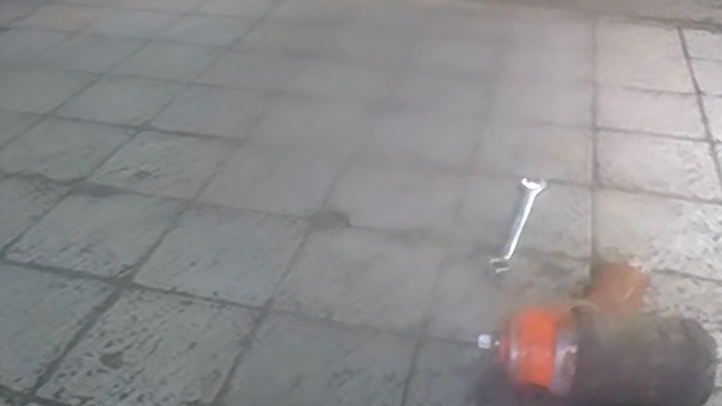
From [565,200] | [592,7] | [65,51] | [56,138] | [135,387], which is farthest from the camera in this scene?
[592,7]

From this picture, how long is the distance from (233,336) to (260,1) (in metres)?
1.007

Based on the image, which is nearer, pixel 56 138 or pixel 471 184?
pixel 471 184

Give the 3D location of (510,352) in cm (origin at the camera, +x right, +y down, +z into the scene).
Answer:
(12.3, 12.3, 60.1)

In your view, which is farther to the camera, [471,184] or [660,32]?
[660,32]

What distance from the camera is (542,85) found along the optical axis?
114.7 centimetres

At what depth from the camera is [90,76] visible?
47.21 inches

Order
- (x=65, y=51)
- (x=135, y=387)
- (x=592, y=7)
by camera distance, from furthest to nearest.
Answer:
(x=592, y=7) > (x=65, y=51) > (x=135, y=387)

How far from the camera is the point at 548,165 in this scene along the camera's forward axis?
0.934m

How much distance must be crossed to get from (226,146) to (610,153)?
516 millimetres

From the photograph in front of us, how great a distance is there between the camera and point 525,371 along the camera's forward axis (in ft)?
1.944

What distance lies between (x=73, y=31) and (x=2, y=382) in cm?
89.9

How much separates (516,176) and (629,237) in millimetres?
164

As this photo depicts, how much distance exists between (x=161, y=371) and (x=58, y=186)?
38.0 centimetres

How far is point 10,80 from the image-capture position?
118.5 centimetres

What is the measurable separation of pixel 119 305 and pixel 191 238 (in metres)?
0.122

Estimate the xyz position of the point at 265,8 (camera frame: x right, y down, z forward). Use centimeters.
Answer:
(-19.6, -39.9, 149.6)

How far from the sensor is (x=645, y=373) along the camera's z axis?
562 mm

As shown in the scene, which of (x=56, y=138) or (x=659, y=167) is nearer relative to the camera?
(x=659, y=167)

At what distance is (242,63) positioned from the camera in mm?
1251

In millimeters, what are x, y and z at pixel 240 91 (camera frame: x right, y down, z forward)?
(-191, -177, 1157)

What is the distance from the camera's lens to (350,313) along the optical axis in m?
0.710

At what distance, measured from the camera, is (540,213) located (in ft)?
2.755
